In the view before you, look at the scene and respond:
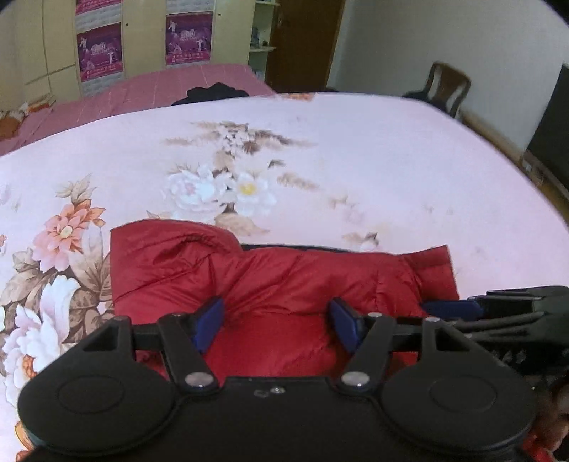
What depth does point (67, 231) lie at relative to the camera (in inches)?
8.46

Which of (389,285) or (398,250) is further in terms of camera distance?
(398,250)

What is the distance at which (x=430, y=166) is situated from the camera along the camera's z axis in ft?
1.34

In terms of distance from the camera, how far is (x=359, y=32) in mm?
2191

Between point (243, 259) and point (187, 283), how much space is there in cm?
3.7

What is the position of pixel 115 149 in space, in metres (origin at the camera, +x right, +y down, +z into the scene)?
(-0.244, -0.136, 0.316)

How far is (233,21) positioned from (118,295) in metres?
2.48

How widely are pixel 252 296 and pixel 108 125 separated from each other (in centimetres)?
42.4

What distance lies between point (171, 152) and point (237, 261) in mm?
242

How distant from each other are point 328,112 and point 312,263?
16.83 inches

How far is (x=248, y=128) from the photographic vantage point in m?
0.39

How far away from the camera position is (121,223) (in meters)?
0.24

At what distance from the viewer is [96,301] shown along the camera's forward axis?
17.7cm

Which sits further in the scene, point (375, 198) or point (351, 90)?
point (351, 90)

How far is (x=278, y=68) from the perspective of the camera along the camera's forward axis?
8.361ft

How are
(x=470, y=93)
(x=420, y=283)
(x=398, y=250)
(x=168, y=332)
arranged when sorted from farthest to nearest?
1. (x=470, y=93)
2. (x=398, y=250)
3. (x=420, y=283)
4. (x=168, y=332)

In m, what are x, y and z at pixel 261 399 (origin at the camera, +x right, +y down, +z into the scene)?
(-0.005, 0.038, 0.056)

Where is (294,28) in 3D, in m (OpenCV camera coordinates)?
(0.161, -2.365, 2.211)

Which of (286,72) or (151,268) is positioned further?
(286,72)

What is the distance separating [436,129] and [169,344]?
28.91 inches

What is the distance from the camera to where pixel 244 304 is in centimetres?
15.5

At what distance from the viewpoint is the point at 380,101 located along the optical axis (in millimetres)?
618

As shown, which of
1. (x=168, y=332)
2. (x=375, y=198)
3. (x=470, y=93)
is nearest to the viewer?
(x=168, y=332)
